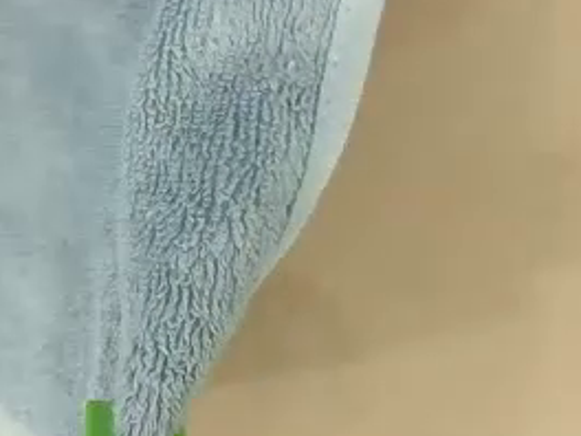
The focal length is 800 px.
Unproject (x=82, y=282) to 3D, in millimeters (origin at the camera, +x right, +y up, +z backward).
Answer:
(-64, -20, -242)

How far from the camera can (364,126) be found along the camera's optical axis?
0.739 ft

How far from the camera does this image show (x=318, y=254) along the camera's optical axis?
0.237 metres

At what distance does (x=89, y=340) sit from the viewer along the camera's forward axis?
247mm

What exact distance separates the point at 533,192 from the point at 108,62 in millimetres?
129

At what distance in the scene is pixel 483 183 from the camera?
23.1cm

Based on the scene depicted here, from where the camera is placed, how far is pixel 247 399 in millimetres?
254

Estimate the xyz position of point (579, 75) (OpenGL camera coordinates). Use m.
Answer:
(0.085, 0.040, -0.220)

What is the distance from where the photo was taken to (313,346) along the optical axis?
247 millimetres

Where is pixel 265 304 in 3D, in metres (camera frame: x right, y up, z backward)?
(-0.007, -0.026, -0.242)

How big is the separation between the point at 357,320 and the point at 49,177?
103 millimetres

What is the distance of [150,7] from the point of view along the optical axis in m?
0.210

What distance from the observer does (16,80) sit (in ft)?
0.724

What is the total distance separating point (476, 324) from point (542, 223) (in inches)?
1.47

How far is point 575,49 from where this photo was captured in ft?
0.715

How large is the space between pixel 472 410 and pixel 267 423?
0.068 metres

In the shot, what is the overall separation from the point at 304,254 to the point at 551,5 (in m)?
0.102
